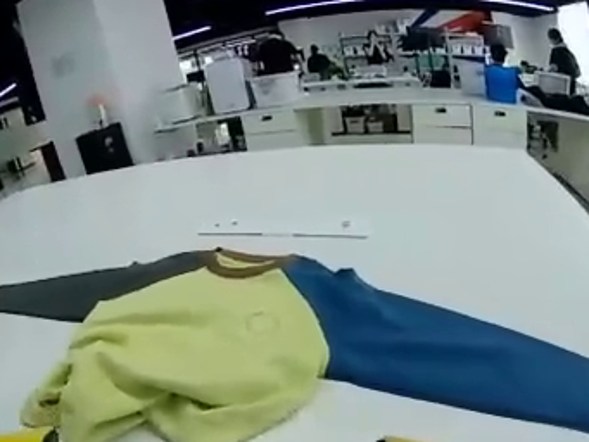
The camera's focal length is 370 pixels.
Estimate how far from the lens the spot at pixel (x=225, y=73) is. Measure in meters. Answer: Roughly 2.42m
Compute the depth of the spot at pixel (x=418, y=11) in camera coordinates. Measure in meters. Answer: Roughly 5.50m
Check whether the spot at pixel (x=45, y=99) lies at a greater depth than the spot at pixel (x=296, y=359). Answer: Yep
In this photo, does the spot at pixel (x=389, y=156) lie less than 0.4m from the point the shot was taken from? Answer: Nope
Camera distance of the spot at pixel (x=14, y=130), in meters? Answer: Roughly 4.85m
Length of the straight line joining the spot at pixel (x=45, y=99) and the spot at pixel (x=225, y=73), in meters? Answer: Roughly 1.85m
